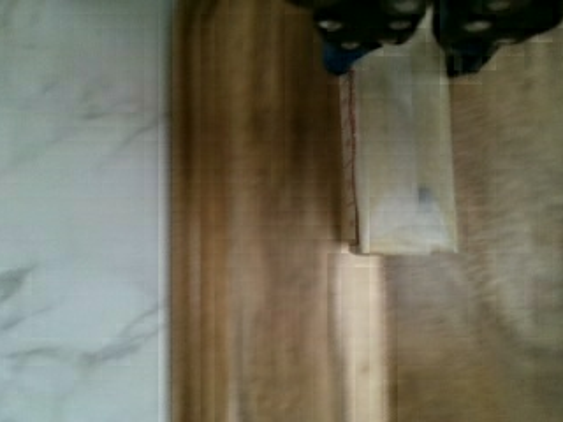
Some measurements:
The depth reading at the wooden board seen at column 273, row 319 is twenty-three centimetres.
